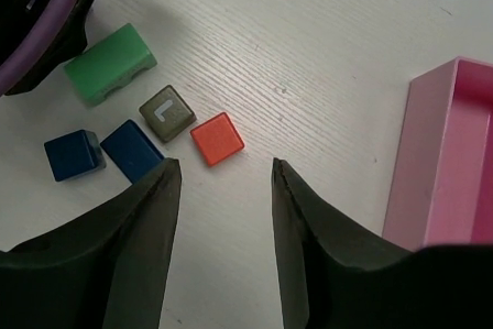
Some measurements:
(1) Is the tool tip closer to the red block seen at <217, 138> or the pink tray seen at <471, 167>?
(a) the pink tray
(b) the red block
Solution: (b)
